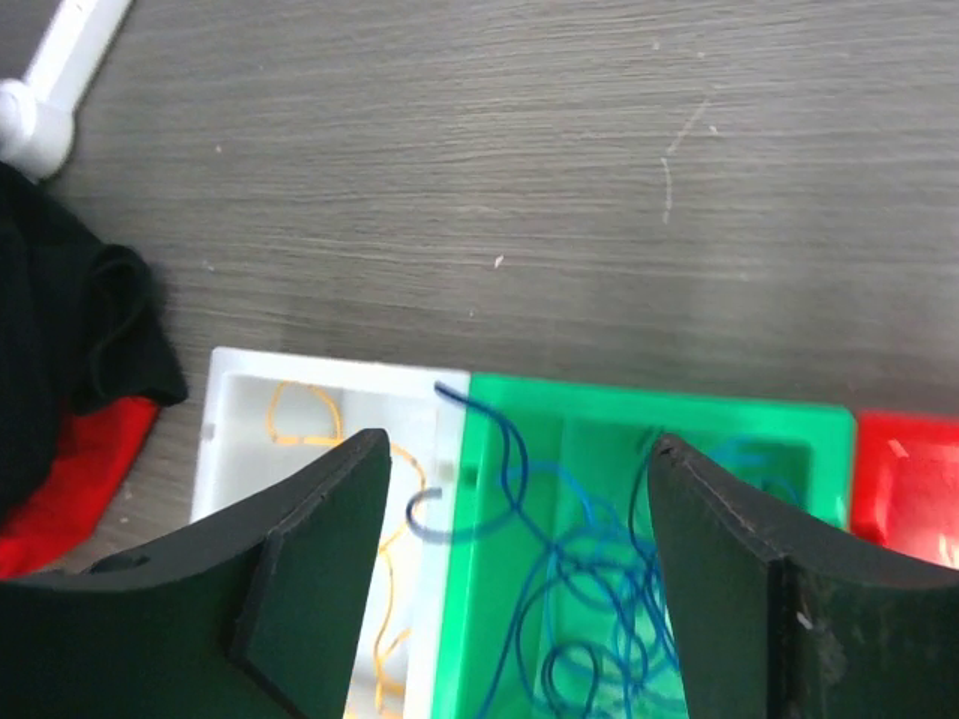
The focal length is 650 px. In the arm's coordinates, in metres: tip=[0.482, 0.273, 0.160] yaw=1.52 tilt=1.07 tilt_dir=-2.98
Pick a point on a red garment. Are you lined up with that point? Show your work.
Red garment: pixel (51, 523)
Going straight down, the gripper lands at: (638, 455)
Gap right in the picture ≈ -0.359 m
Gap up in the picture ≈ -0.038 m
Picture right, in the arm's axes = (cos(yaw), sin(yaw)) = (cos(1.52), sin(1.52)) = (0.051, 0.999)
Picture up, in the arm's axes = (-sin(yaw), cos(yaw)) = (-0.999, 0.051)
Move = gap right × picture right + gap up × picture up = -0.359 × (0.051, 0.999) + (-0.038) × (-0.999, 0.051) = (0.020, -0.361) m
Target = tip + move = (0.482, 0.273) + (0.020, -0.361) = (0.502, -0.088) m
Length of the move = √(0.020² + (-0.361)²) = 0.362 m
Lined up (within 0.02 m)? 0.362 ≥ 0.02, so no
